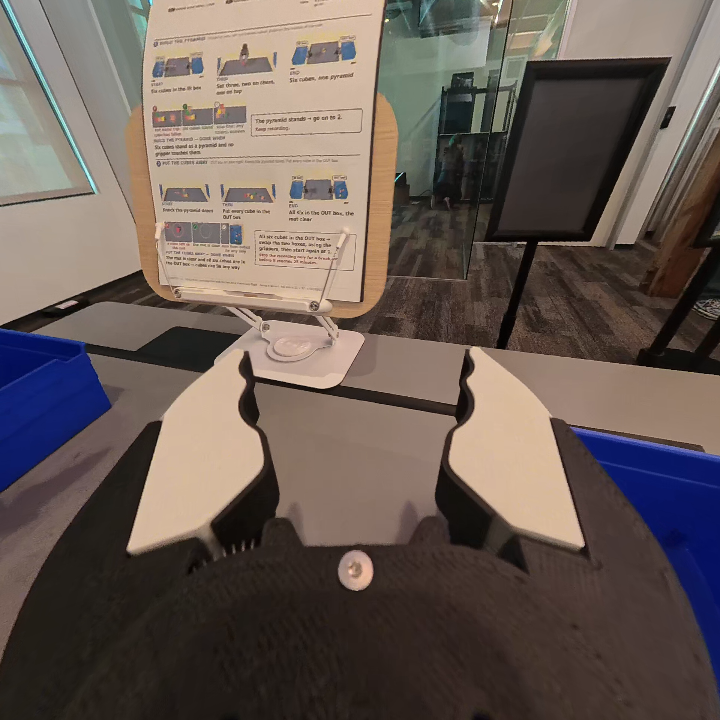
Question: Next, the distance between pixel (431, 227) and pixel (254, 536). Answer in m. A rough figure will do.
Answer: 4.94

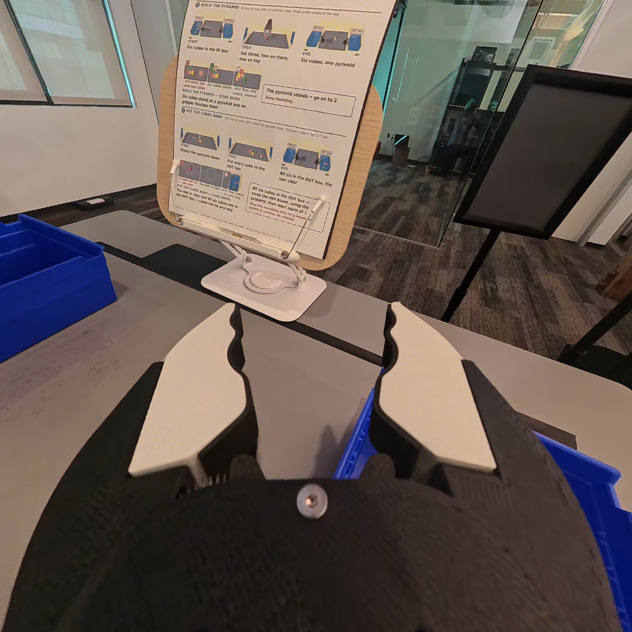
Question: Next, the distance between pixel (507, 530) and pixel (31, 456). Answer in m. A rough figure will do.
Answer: 0.42

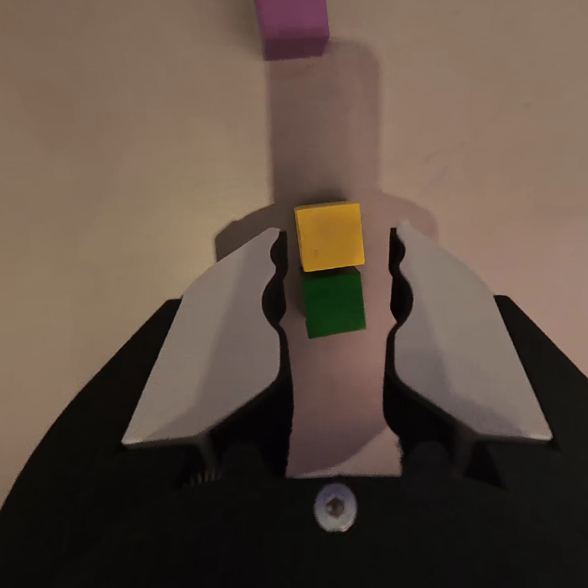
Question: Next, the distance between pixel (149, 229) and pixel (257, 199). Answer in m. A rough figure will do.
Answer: 0.05

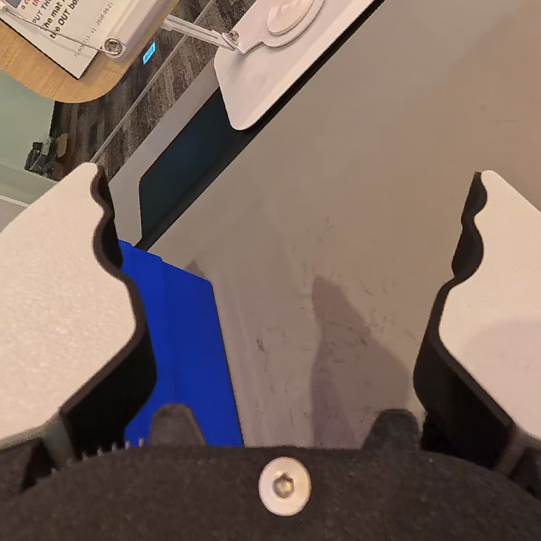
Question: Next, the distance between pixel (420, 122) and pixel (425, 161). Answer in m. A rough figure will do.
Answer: 0.03

